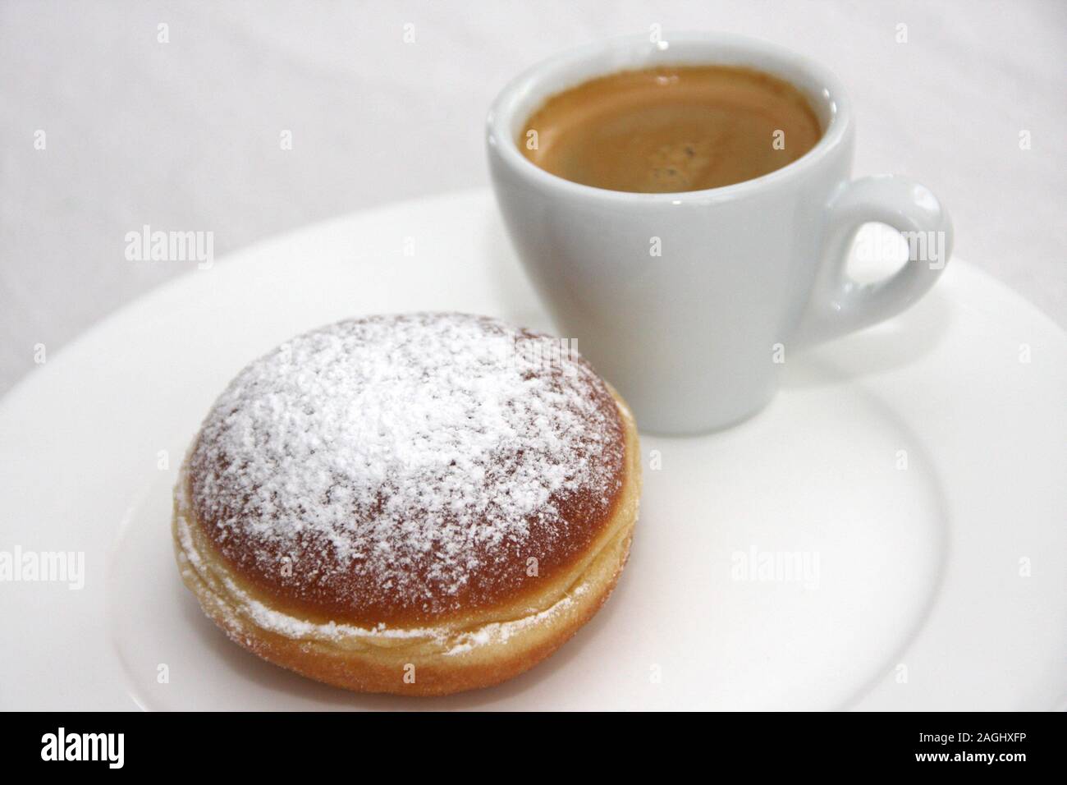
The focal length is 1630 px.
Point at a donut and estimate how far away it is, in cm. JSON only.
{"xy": [409, 502], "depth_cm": 25.7}
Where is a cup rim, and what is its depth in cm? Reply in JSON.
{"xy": [697, 39], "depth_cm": 31.6}
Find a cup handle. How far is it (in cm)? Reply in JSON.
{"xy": [888, 293], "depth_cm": 30.2}
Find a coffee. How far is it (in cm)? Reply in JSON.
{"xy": [671, 130], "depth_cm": 31.0}
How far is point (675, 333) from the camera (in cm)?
29.7
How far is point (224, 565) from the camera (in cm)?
26.2
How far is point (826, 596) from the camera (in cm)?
27.3
